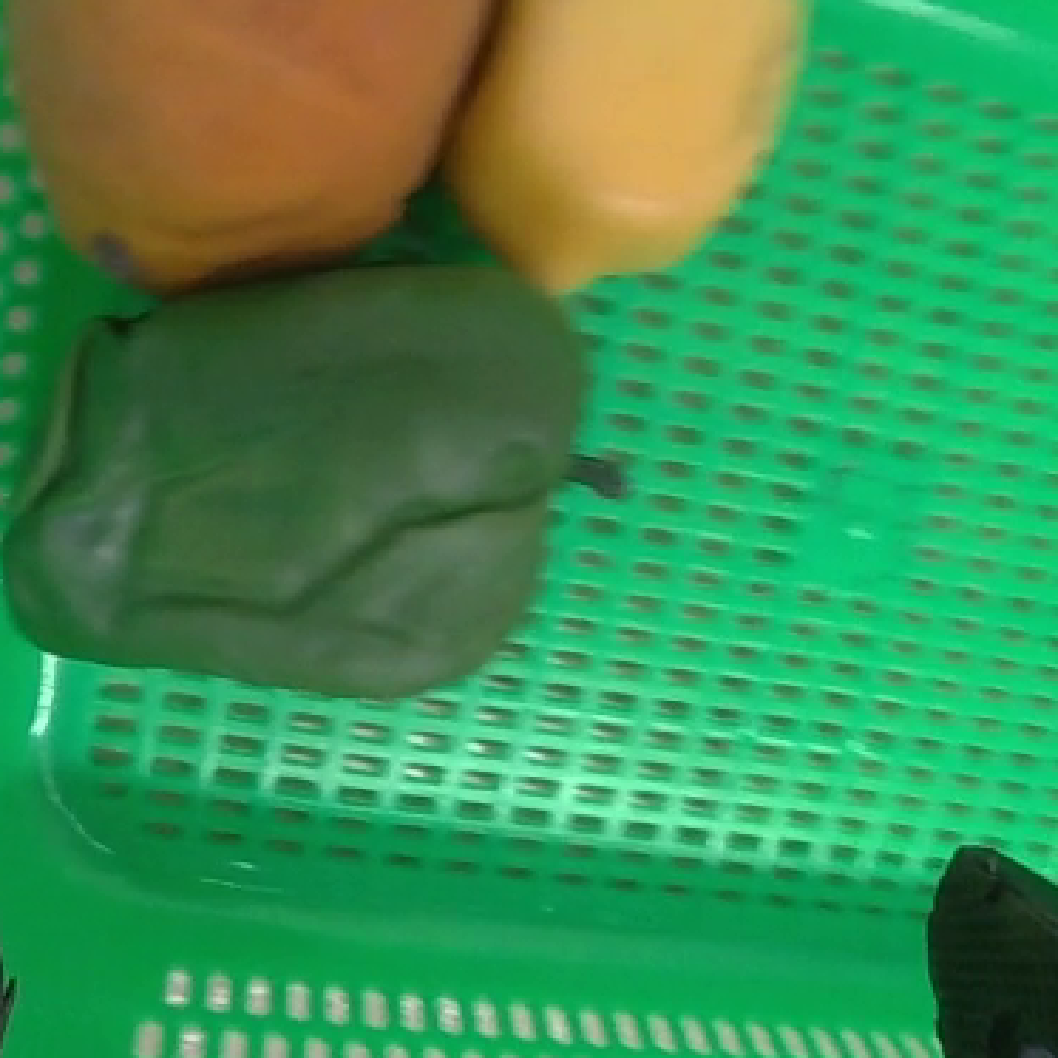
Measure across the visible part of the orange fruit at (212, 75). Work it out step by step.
True size ≈ 5.7 cm
Opposite edges: (15, 75), (469, 75)
Apparent size = 469 - 15 = 454 px
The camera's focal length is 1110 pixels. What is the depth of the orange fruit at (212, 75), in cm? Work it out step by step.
Distance from the camera = focal length · true size / apparent size = 1110 · 5.7 / 454 = 13.9 cm
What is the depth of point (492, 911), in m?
0.225
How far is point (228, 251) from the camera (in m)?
0.142
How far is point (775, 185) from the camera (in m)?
0.205
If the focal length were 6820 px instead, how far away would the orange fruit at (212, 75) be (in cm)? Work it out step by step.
Distance from the camera = focal length · true size / apparent size = 6820 · 5.7 / 454 = 85.6 cm
